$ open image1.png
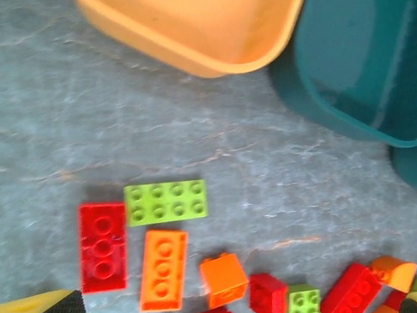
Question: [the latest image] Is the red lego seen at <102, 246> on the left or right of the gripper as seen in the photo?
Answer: left

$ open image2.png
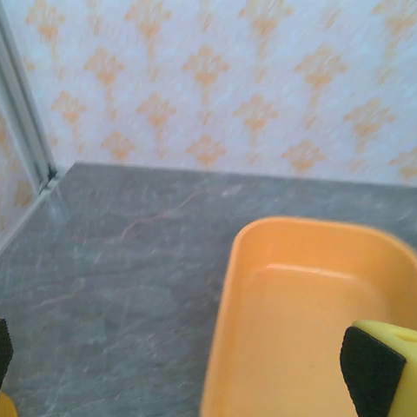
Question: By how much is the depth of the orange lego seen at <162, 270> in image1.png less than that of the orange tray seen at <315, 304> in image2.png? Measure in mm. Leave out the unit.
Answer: 67

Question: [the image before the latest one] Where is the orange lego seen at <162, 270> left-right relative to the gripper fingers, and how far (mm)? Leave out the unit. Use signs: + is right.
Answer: -63

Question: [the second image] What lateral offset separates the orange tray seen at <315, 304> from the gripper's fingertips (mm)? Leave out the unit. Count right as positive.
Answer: +139

